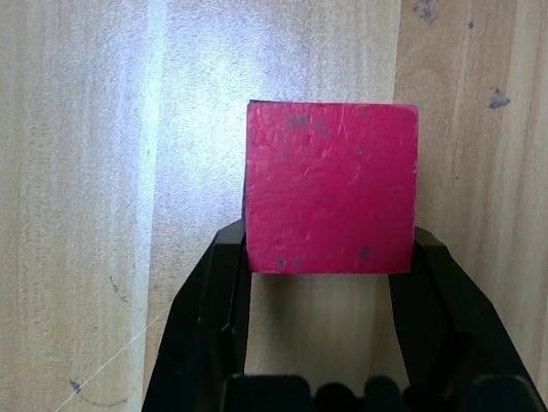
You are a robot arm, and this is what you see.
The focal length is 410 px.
Question: Estimate depth: the spot at pixel <255, 232>. Tell me briefly.
Answer: The range from the camera to the spot at pixel <255, 232> is 99 mm.

Question: Estimate depth: the spot at pixel <20, 286>. Tell me briefly.
Answer: The range from the camera to the spot at pixel <20, 286> is 152 mm.

Question: Estimate depth: the spot at pixel <521, 396>. Tell me briefly.
Answer: The range from the camera to the spot at pixel <521, 396> is 57 mm.

Question: Estimate depth: the spot at pixel <191, 55>. Tell me briefly.
Answer: The range from the camera to the spot at pixel <191, 55> is 148 mm.

Question: Estimate depth: the spot at pixel <194, 82>. Tell me briefly.
Answer: The range from the camera to the spot at pixel <194, 82> is 148 mm.

Question: Estimate depth: the spot at pixel <456, 188>. Tell me briefly.
Answer: The range from the camera to the spot at pixel <456, 188> is 141 mm.

